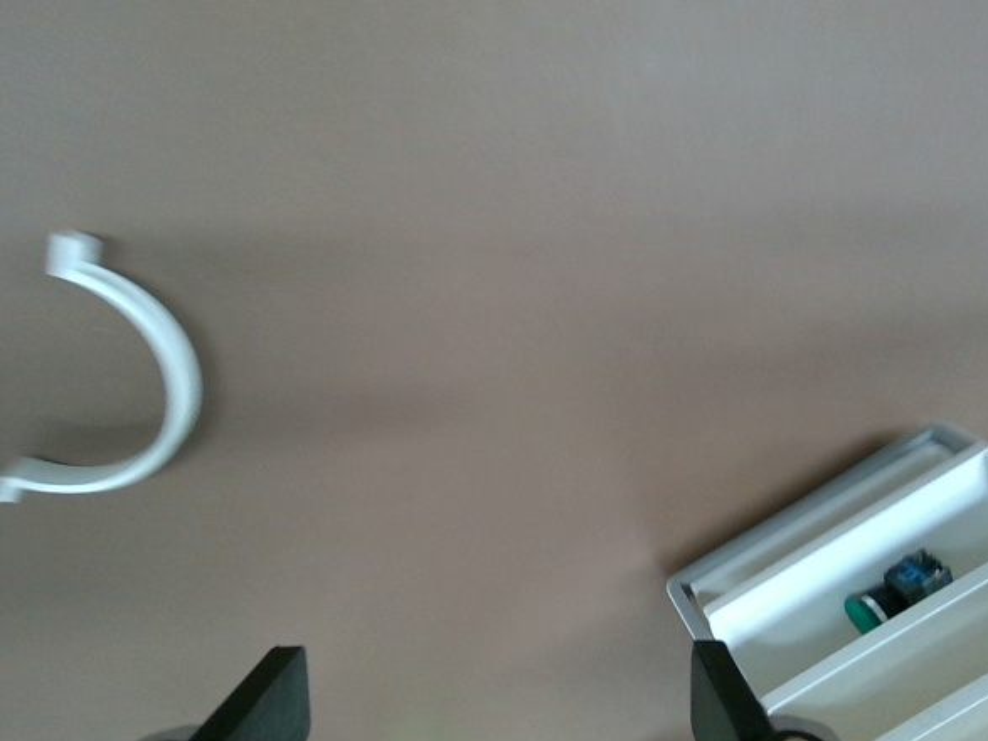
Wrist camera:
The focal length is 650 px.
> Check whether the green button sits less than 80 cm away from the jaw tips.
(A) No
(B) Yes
B
